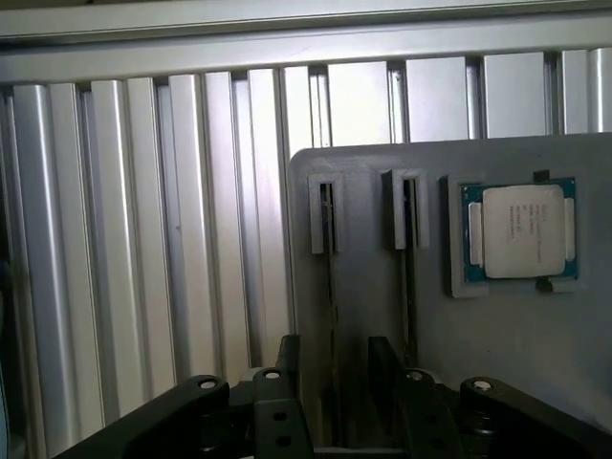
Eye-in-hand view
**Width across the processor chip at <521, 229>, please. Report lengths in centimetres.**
3.8

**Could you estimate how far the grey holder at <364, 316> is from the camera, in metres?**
0.186

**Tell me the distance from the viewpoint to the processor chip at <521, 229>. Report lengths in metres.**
0.171

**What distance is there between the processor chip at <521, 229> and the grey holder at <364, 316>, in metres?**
0.083

